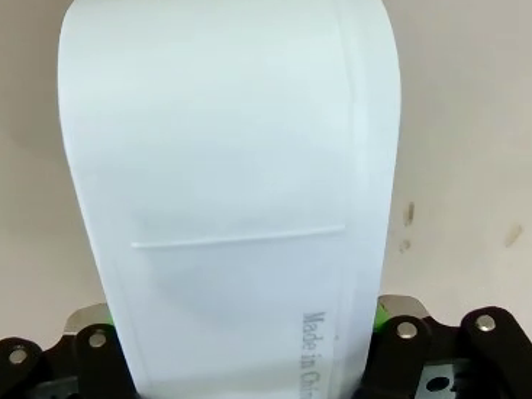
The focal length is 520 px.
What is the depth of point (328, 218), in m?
0.08
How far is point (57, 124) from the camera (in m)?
0.15
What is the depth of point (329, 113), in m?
0.07
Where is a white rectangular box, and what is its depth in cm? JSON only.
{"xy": [223, 163], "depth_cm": 7.2}
